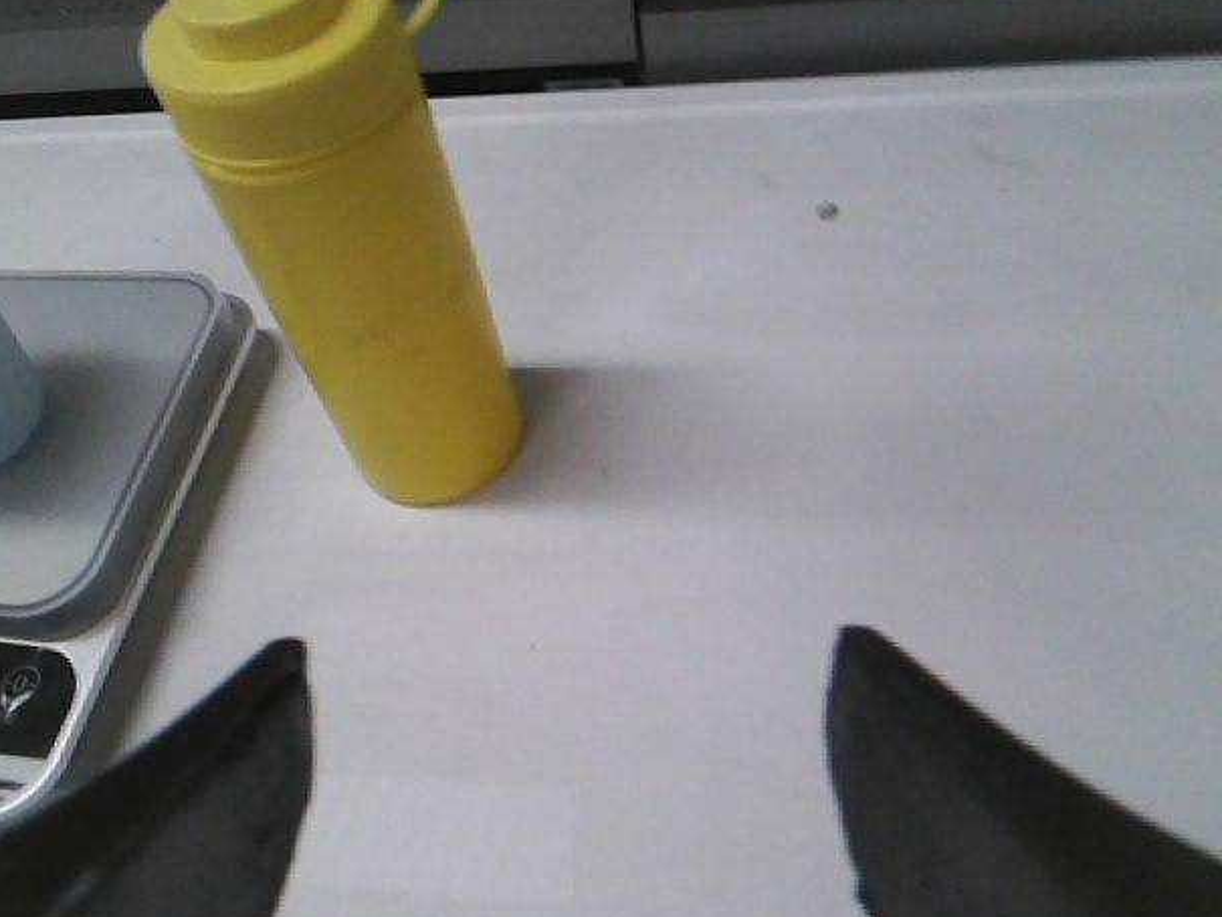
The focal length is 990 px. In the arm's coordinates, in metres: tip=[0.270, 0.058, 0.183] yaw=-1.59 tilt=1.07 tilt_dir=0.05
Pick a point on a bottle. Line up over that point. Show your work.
Bottle: at (356, 255)
Where the gripper would land: below the image
Offset right in the image ≈ -0.060 m
Offset up in the image ≈ 0.140 m
Image right, in the arm's axes = (cos(yaw), sin(yaw)) = (cos(-1.59), sin(-1.59)) = (-0.019, -1.000)
Image up, in the arm's axes = (-sin(yaw), cos(yaw)) = (1.000, -0.019)
Move = offset right · image right + offset up · image up = -0.060 · (-0.019, -1.000) + 0.140 · (1.000, -0.019) = (0.141, 0.057) m
Target = tip + move = (0.270, 0.058) + (0.141, 0.057) = (0.411, 0.115) m
Distance to move = √(0.141² + 0.057²) = 0.152 m
Lined up before moving (within 0.02 m)? 0.152 ≥ 0.02, so no
